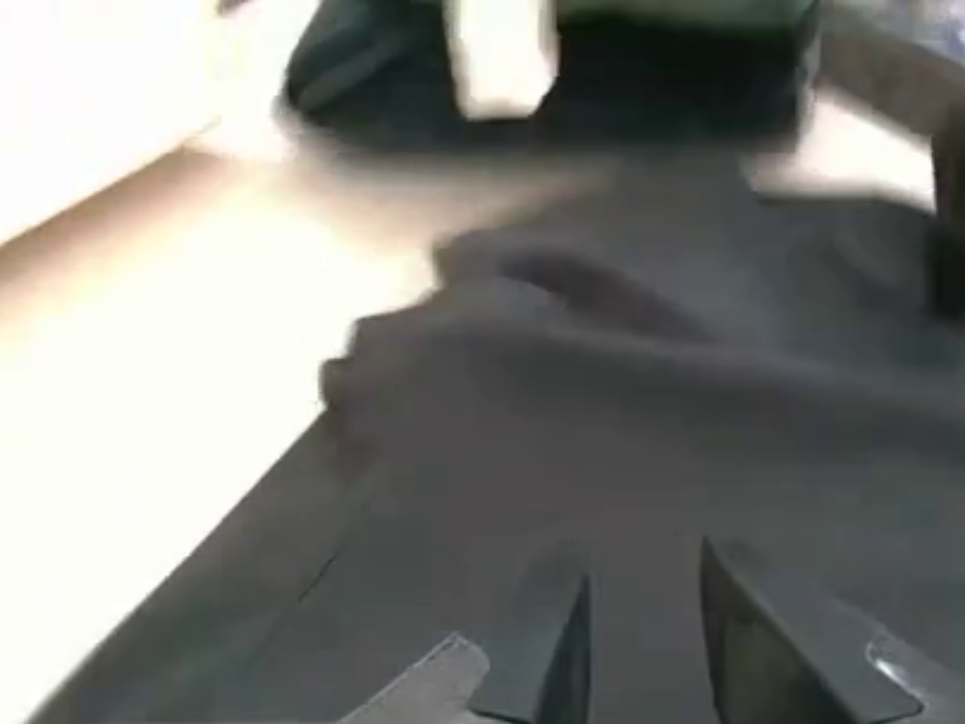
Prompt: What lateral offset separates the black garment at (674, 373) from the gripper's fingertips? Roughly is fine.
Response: 24 millimetres right

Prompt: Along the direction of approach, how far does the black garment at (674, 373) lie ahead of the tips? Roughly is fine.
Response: 163 millimetres

